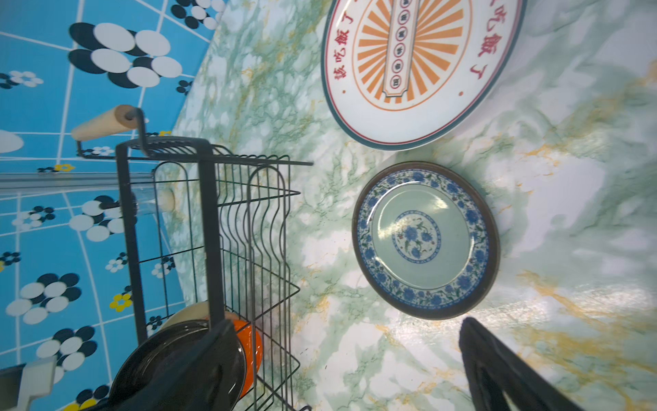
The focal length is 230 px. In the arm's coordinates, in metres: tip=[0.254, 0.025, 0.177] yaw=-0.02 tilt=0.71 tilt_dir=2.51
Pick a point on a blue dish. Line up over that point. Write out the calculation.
Blue dish: pixel (425, 230)
Where the gripper would land: (441, 241)
Offset right in the picture ~ -0.016 m
Offset up in the picture ~ 0.009 m
Picture right, in the arm's axes = (cos(yaw), sin(yaw)) = (cos(-0.02), sin(-0.02)) = (1.000, -0.020)
Picture up, in the arm's axes = (-sin(yaw), cos(yaw)) = (0.020, 1.000)
Move = offset right * picture right + offset up * picture up = -0.016 * (1.000, -0.020) + 0.009 * (0.020, 1.000) = (-0.016, 0.009) m
Target = tip + move = (0.254, 0.025) + (-0.016, 0.009) = (0.238, 0.034) m
Distance to move = sqrt((-0.016)**2 + 0.009**2) = 0.018 m
Already lined up (within 0.02 m)? 0.018 < 0.02, so yes
